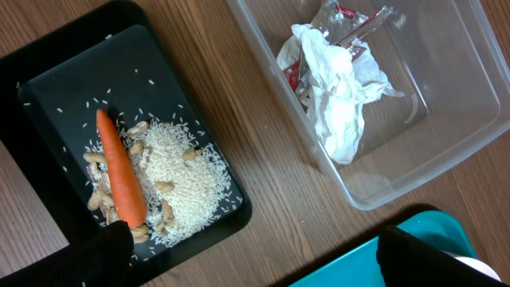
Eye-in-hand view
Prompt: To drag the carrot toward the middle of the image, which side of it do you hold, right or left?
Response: right

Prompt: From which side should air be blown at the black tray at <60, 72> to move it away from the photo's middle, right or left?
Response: right

